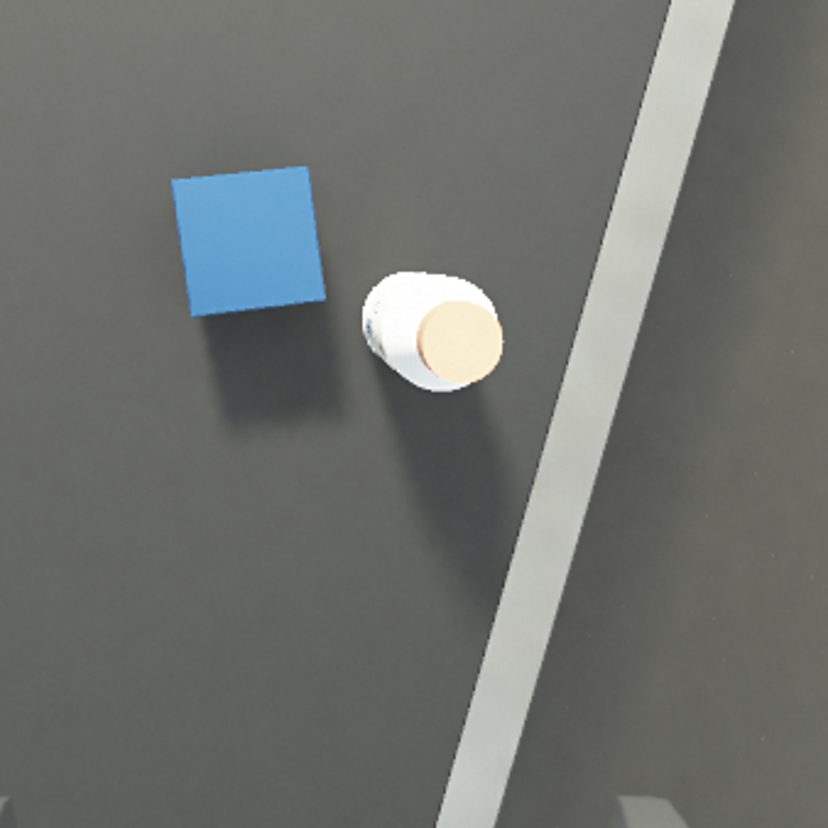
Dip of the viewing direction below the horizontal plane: 76 deg
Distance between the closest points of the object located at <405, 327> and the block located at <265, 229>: 2 cm
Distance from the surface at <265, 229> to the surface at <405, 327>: 7 cm
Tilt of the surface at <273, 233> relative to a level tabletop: 0 deg
